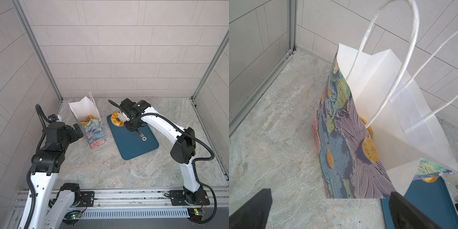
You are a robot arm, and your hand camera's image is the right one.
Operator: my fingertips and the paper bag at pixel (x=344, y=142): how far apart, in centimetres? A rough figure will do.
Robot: ~11 centimetres
